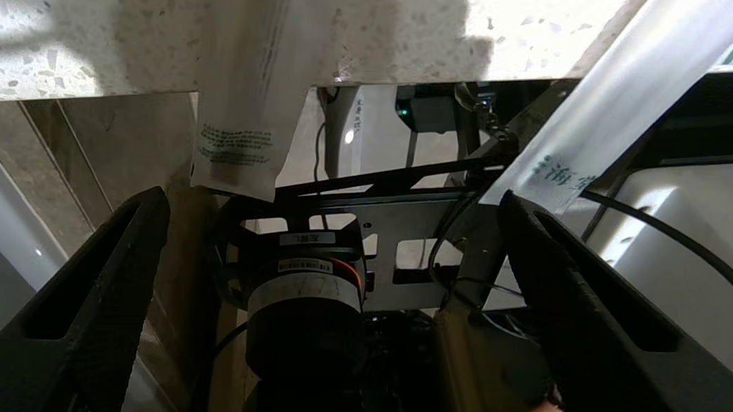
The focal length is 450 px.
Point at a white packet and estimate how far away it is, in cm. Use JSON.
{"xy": [274, 8], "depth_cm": 13.8}
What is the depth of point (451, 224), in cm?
32.0
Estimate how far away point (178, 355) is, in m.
0.915
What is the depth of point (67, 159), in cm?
52.8
